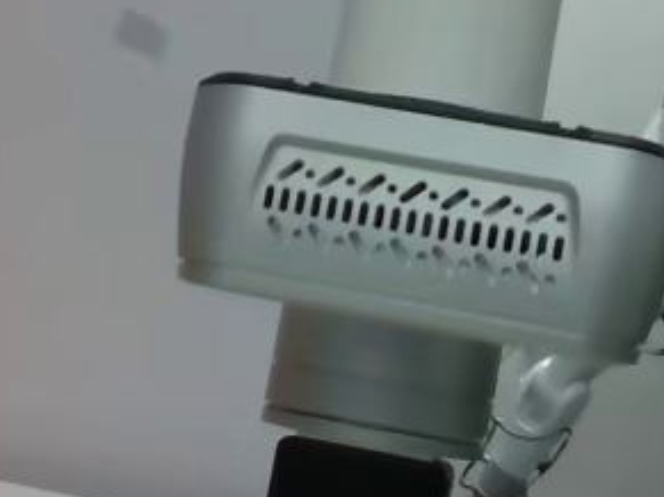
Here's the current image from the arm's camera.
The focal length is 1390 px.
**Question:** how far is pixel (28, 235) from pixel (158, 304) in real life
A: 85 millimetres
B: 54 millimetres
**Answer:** A

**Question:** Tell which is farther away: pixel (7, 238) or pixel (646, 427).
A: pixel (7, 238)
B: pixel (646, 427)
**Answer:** B

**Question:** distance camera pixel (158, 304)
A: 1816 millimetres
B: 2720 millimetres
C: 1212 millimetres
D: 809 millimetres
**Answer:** D

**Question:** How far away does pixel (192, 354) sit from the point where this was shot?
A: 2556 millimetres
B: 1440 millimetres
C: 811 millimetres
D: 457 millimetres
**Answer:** C

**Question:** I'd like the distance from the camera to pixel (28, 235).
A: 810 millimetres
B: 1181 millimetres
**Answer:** A

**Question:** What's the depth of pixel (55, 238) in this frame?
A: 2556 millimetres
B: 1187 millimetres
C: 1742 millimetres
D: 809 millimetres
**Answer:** D

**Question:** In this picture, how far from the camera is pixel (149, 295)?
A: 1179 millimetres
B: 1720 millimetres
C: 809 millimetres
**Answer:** C

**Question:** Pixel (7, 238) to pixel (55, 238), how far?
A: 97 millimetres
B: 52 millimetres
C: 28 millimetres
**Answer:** C

